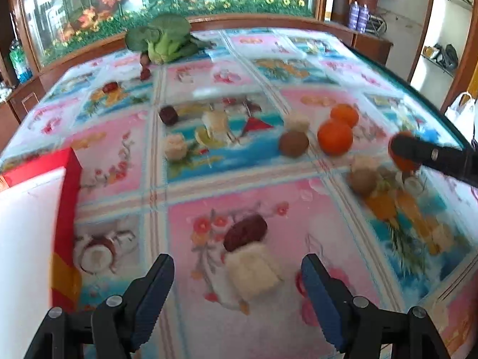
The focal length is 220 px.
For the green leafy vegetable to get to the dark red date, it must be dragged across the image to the right.
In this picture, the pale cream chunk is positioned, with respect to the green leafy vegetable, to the right.
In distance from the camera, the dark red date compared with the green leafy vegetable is closer.
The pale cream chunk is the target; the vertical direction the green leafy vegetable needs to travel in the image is down.
